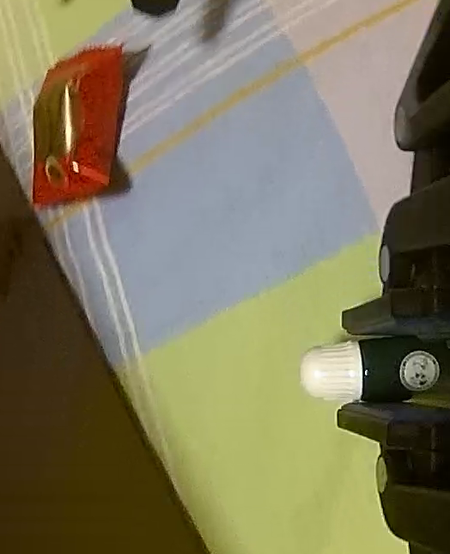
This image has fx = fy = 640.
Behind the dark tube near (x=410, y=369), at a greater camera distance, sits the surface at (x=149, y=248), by 10.1 cm.
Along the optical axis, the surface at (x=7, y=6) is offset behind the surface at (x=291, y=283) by 10.0 cm.
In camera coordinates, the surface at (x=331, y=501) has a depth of 18.9 cm.
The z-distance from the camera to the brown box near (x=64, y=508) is 16.7 cm.
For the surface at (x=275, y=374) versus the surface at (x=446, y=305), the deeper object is the surface at (x=275, y=374).
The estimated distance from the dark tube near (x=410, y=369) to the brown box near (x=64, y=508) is 10.2 cm.
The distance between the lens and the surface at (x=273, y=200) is 21.6 cm.
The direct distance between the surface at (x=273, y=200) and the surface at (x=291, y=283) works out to 2.9 cm.
